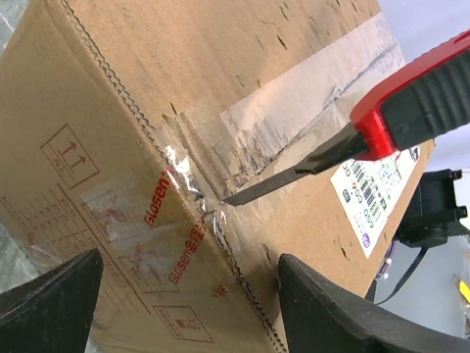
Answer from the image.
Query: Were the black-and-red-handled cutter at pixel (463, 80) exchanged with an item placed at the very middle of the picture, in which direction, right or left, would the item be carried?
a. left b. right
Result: b
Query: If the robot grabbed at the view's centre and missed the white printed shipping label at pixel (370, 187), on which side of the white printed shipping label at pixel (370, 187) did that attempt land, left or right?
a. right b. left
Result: b
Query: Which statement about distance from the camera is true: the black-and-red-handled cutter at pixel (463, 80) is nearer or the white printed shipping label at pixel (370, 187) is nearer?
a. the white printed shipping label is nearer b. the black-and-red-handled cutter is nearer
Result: b
